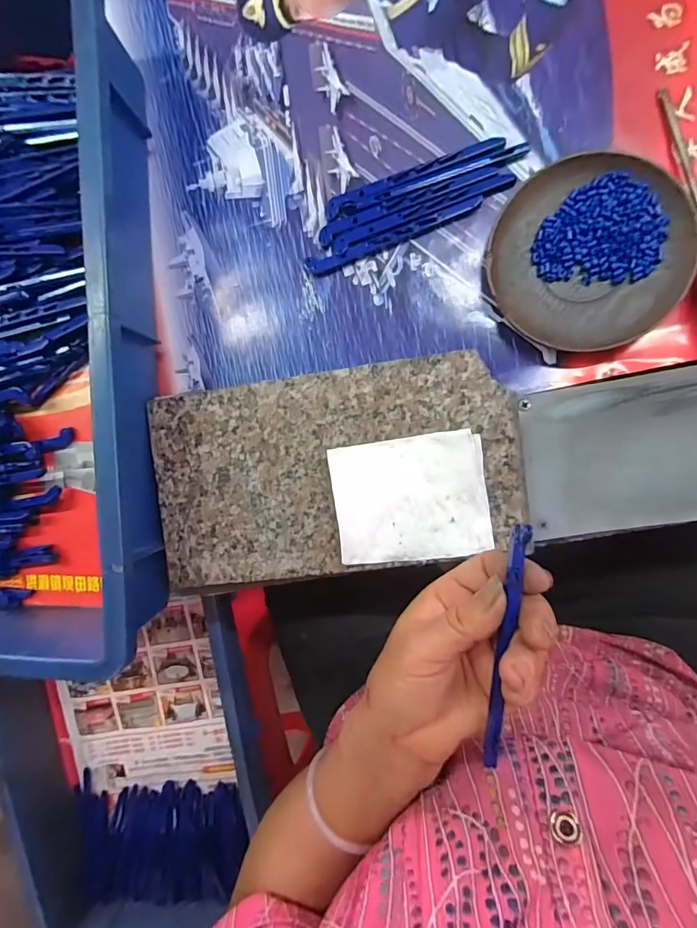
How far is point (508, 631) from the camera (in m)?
0.214
